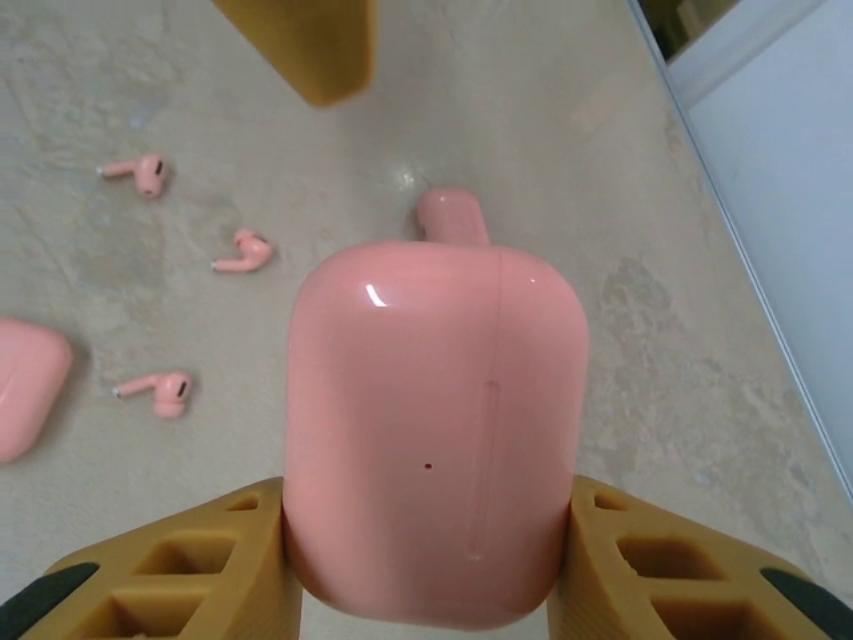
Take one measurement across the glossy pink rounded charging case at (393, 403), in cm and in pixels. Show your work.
Physical size: about 4.1 cm
Edge pixels: (289, 392), (579, 424)
Size in the image = sqrt((579 - 289)^2 + (424 - 392)^2) = 292 px
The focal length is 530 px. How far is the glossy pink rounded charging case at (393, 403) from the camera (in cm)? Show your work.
Depth = focal length * physical size / size in the image = 530 * 4.1 / 292 = 7.4 cm
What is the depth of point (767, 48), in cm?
54.8
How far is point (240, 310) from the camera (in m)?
0.285
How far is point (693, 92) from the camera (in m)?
0.623
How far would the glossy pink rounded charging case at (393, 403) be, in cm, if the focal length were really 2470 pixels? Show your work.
Depth = focal length * physical size / size in the image = 2470 * 4.1 / 292 = 34.7 cm
